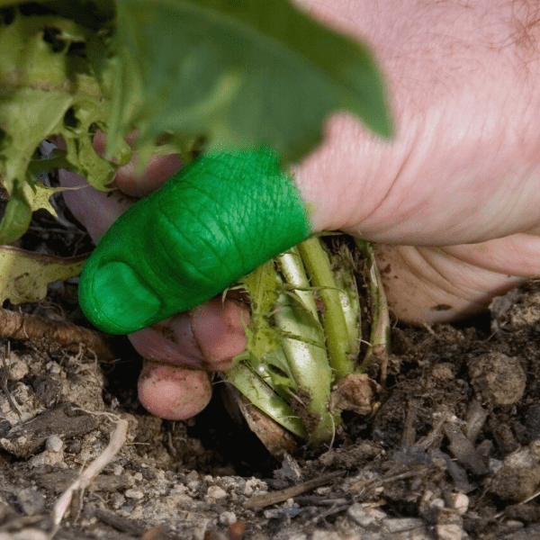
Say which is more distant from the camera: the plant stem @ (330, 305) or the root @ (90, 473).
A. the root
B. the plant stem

B

